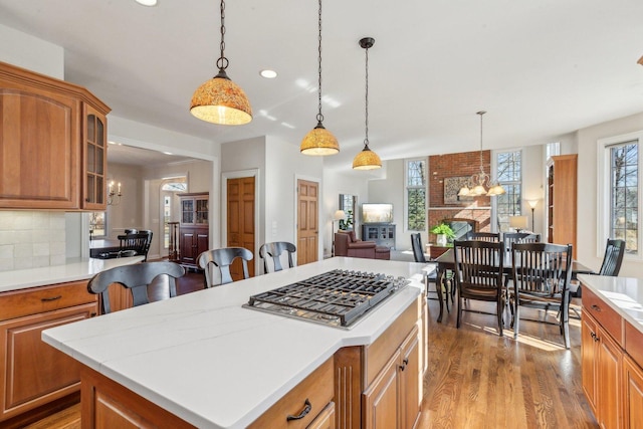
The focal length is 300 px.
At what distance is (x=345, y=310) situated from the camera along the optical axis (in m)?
1.18

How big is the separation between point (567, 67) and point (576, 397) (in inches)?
113

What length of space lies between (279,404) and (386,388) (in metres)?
0.65

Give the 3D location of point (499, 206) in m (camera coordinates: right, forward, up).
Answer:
(5.37, 9.17, 0.24)

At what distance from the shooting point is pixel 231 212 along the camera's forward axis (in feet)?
17.9

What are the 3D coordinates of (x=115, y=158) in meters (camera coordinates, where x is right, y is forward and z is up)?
(-4.74, 6.99, 1.29)

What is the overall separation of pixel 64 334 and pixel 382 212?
1043 cm

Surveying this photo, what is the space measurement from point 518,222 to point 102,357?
8.33 metres

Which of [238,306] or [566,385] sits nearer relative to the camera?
[238,306]

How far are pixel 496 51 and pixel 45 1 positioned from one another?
332 centimetres

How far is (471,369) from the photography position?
101 inches

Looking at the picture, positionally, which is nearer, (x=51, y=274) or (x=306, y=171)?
(x=51, y=274)

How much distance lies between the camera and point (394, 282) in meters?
1.70

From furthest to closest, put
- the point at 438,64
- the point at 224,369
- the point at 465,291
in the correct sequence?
the point at 465,291 → the point at 438,64 → the point at 224,369

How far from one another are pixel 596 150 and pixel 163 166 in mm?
8942

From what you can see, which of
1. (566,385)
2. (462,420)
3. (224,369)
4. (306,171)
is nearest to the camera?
(224,369)

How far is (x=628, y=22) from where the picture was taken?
223cm

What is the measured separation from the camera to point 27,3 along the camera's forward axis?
195cm

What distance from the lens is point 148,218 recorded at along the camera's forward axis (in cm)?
829

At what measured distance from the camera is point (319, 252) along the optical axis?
6.32 metres

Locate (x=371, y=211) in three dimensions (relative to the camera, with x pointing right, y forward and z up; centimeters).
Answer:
(181, 1107, 11)

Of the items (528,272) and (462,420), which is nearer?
(462,420)

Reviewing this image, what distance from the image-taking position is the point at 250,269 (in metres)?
5.16
